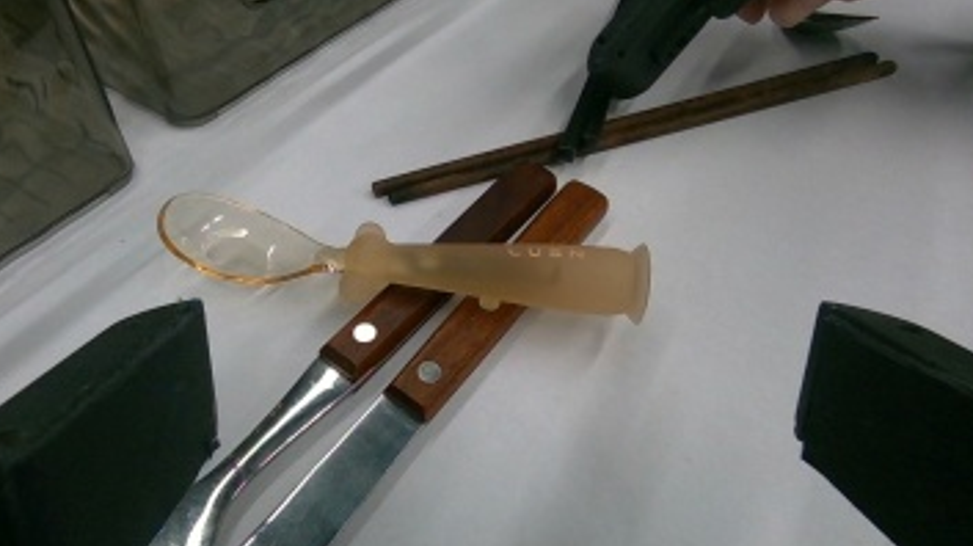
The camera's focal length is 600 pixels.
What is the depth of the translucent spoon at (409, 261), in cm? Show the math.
Real size: about 12.6 cm
Edge pixels: (162, 232), (649, 291)
Apparent size = sqrt((649 - 162)^2 + (291 - 232)^2) = 491 px
Depth = focal length * real size / apparent size = 600 * 12.6 / 491 = 15.4 cm
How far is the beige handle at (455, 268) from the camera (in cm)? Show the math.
Real size: about 7.8 cm
Edge pixels: (345, 260), (647, 284)
Apparent size = sqrt((647 - 345)^2 + (284 - 260)^2) = 303 px
Depth = focal length * real size / apparent size = 600 * 7.8 / 303 = 15.4 cm
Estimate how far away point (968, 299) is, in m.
0.187
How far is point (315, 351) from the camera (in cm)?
16.0
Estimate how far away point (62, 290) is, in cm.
16.7
